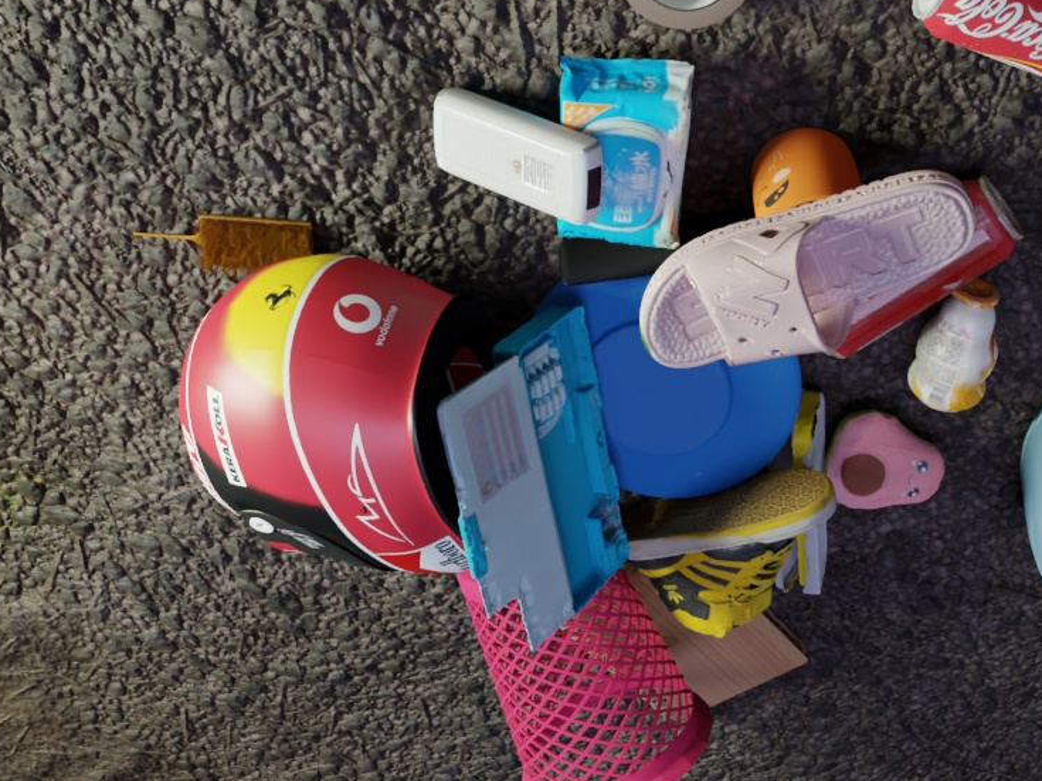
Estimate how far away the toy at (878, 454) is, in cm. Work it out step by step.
Opposite edges: (826, 459), (944, 459)
Physical span across the view ~ 10.0 cm
Span in the image = 944 - 826 = 118 px
Focal length ~ 1300 px
Distance = focal length * physical span / span in the image = 1300 * 10.0 / 118 = 110.2 cm
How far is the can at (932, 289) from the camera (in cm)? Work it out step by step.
Opposite edges: (984, 178), (844, 358)
Physical span across the view ~ 17.1 cm
Span in the image = sqrt((984 - 844)**2 + (358 - 178)**2) = 228 px
Distance = focal length * physical span / span in the image = 1300 * 17.1 / 228 = 97.5 cm
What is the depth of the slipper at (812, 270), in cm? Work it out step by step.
Opposite edges: (641, 337), (983, 234)
Physical span across the view ~ 23.7 cm
Span in the image = sqrt((983 - 641)**2 + (337 - 234)**2) = 357 px
Distance = focal length * physical span / span in the image = 1300 * 23.7 / 357 = 86.3 cm
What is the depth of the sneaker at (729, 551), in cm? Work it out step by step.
Opposite edges: (630, 559), (836, 507)
Physical span across the view ~ 17.8 cm
Span in the image = sqrt((836 - 630)**2 + (559 - 507)**2) = 212 px
Distance = focal length * physical span / span in the image = 1300 * 17.8 / 212 = 109.2 cm
